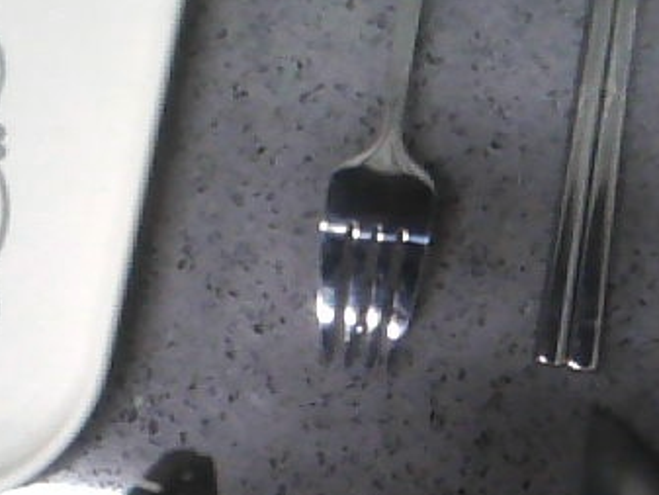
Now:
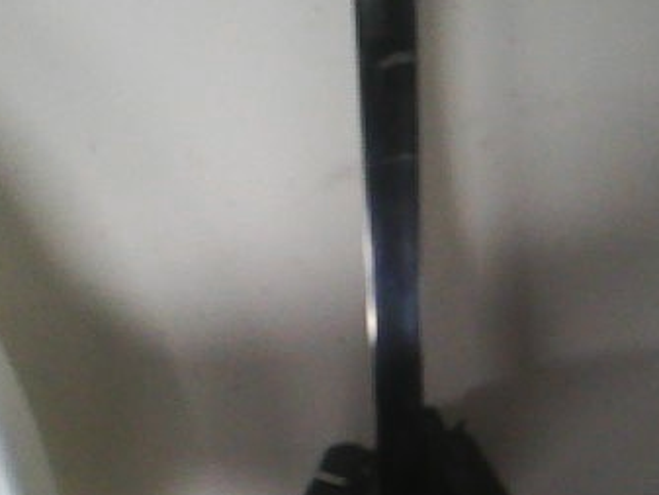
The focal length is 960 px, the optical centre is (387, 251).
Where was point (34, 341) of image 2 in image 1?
out of view
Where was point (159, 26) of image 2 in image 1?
out of view
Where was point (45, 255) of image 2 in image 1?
out of view
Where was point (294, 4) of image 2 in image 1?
out of view
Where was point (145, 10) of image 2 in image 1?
out of view
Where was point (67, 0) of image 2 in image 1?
out of view
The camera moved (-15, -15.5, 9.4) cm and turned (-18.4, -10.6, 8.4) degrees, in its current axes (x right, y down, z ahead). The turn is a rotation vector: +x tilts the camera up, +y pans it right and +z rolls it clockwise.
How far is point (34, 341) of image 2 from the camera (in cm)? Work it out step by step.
Same point in image 1: out of view, so can't triangulate
Depth by eye ≈ 13.1 cm
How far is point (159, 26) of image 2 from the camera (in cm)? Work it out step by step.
Same point in image 1: out of view, so can't triangulate
Depth by eye ≈ 12.0 cm
